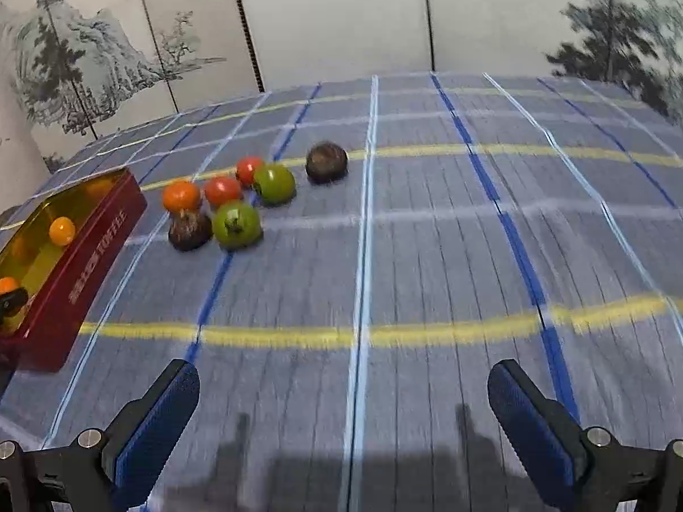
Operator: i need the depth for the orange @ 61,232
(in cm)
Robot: Close to 31.8cm.
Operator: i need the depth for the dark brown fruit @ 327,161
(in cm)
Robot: Close to 30.8cm.
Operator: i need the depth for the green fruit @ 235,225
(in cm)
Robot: Close to 24.9cm.
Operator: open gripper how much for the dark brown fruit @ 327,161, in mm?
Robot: 37mm
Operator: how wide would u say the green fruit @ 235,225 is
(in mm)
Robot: The green fruit @ 235,225: about 37mm.
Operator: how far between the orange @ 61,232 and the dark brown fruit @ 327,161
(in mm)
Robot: Just about 327mm.
